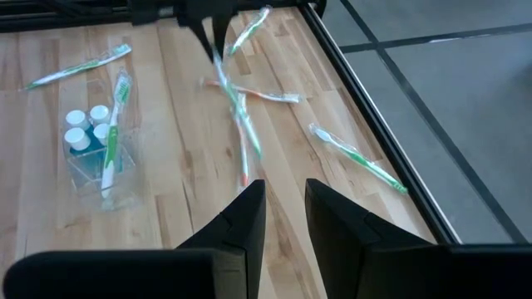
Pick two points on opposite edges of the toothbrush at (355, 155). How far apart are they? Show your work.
True span ≈ 19.8 cm
Edges: (310, 125), (406, 190)
Span in the image = √((406 − 310)² + (190 − 125)²) = 116 px
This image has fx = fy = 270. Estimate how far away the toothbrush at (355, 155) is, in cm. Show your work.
Depth = focal length × true span ÷ span in the image = 270 × 19.8 ÷ 116 = 46.1 cm
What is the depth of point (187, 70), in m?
0.537
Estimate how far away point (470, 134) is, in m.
1.679
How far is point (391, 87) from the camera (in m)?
1.785
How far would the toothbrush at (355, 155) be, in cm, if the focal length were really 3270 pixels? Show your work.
Depth = focal length × true span ÷ span in the image = 3270 × 19.8 ÷ 116 = 558.2 cm
